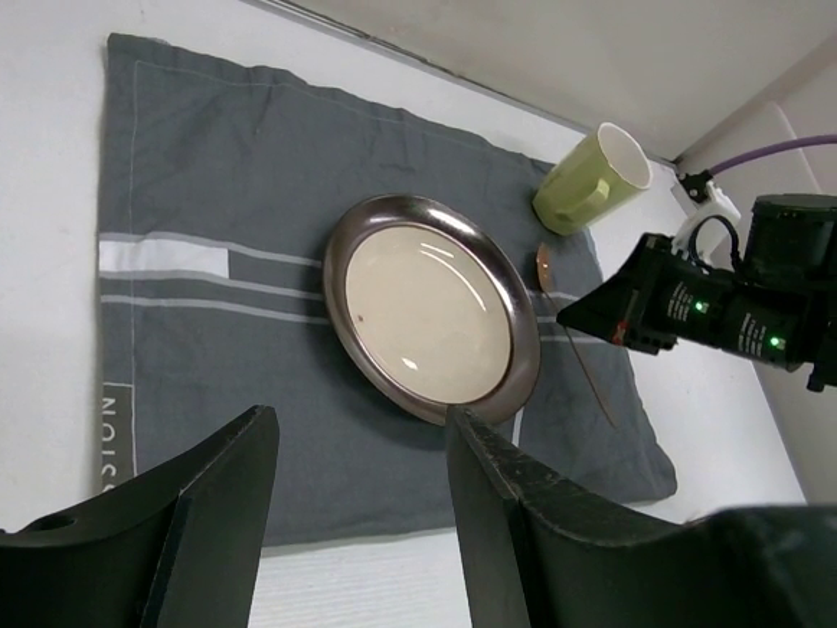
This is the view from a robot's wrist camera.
- the mug size along longest axis: 5.0 inches
- width (the mug): 3.0 inches
- depth reading for the spoon: 23.5 inches
